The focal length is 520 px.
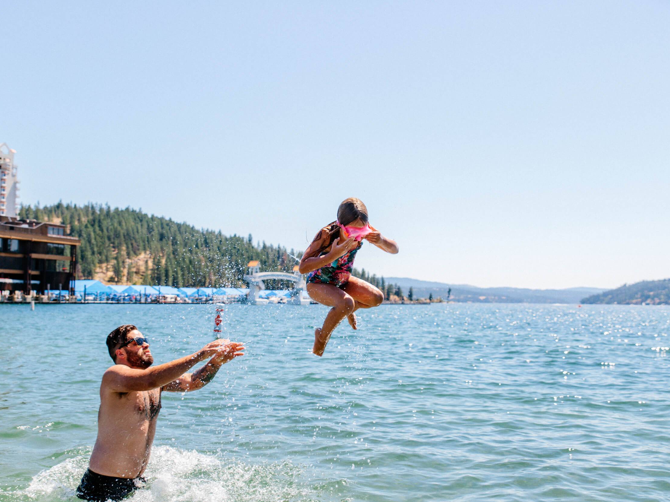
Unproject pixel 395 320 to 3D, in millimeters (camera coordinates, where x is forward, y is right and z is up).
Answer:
(77067, 8910, -10273)

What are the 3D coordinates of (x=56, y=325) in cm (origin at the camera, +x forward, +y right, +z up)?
(4068, -2206, -592)

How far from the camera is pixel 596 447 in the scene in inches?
422

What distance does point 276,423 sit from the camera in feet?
39.0

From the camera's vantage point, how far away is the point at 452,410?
13771 mm

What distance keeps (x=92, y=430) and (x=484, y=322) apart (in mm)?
68702

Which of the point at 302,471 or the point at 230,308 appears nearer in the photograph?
the point at 302,471

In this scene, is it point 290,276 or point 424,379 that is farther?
point 424,379

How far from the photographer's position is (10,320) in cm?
4289

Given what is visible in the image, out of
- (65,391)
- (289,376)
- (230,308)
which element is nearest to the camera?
(65,391)

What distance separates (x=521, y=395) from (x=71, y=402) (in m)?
12.8

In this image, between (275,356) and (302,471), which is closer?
(302,471)

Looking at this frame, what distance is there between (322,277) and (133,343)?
2439mm

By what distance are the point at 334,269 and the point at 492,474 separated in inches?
199

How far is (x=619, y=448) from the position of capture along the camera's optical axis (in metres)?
10.7

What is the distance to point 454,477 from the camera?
8851 millimetres

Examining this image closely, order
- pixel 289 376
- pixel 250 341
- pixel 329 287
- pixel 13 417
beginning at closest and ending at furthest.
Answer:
pixel 329 287 < pixel 13 417 < pixel 289 376 < pixel 250 341

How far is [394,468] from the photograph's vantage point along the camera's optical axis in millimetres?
9247

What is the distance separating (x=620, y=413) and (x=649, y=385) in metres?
6.32

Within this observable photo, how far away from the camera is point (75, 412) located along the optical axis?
12.3 m

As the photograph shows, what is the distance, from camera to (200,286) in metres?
65.0

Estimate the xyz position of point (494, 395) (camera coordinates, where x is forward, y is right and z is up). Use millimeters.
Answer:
(16052, 4861, -4426)

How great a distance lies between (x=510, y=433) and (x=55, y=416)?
10.4 meters
